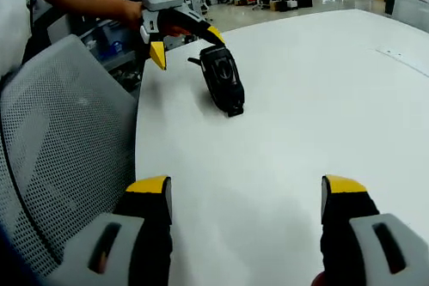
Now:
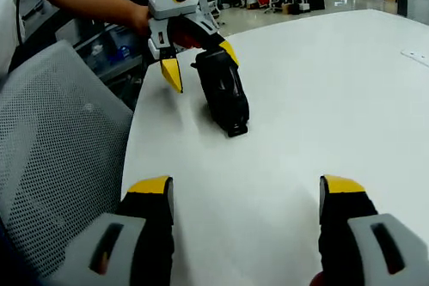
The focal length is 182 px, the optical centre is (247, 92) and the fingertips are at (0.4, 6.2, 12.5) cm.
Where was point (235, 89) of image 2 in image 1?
[234, 78]
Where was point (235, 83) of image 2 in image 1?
[234, 74]
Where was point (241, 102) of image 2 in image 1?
[237, 89]
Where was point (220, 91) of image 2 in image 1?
[222, 80]
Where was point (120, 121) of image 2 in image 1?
[126, 110]
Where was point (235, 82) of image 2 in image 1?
[234, 72]
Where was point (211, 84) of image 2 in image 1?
[213, 74]
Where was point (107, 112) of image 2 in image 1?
[113, 103]
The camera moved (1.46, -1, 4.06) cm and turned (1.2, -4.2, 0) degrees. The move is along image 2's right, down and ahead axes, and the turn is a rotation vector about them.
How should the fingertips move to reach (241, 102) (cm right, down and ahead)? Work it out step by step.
Same point in image 1: (237, 89)
Lens distortion: small
Corrected for the turn = (237, 89) rotated by (-1.2, 4.2, 0) degrees = (250, 93)
Disparity in x = 250 − 241 = 9 px, too small to triangulate
Depth ≈ 21.0 cm
Right of the camera = (x − centre x) × depth ÷ focal length = (241 − 247) × 21.0 ÷ 182 = -0.7 cm
Down from the camera = (y − centre y) × depth ÷ focal length = (102 − 92) × 21.0 ÷ 182 = 1.2 cm
Offset = (right, down, depth) − fingertips = (-0.7, 1.2, 21.0) − (0.4, 6.2, 12.5) = (-1.1, -5.0, 8.5) cm
Between the fingers? no
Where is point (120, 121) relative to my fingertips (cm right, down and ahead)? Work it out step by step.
Same point in image 1: (126, 110)
Lens distortion: too large to triangulate
Depth ≈ 25.8 cm
Right of the camera ≈ -21.9 cm
Down from the camera ≈ 5.0 cm
Offset = (right, down, depth) − fingertips = (-21.9, 5.0, 25.8) − (0.4, 6.2, 12.5) = (-22.3, -1.2, 13.3) cm
Between the fingers? no
